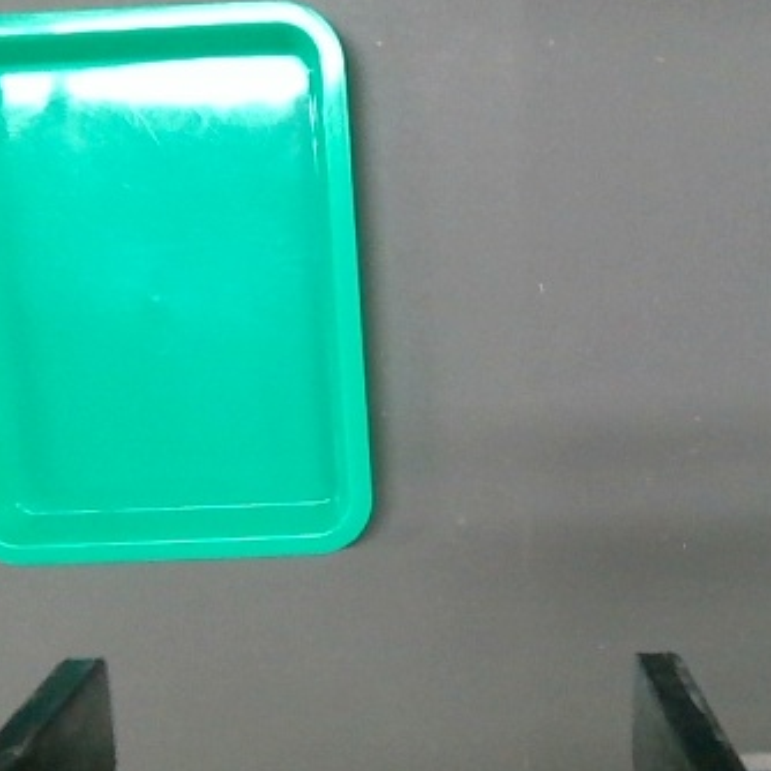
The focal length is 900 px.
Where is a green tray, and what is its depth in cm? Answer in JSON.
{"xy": [130, 176], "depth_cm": 54.8}
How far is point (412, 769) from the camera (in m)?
0.63
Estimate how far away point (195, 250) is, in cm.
55.6
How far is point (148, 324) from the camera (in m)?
0.57
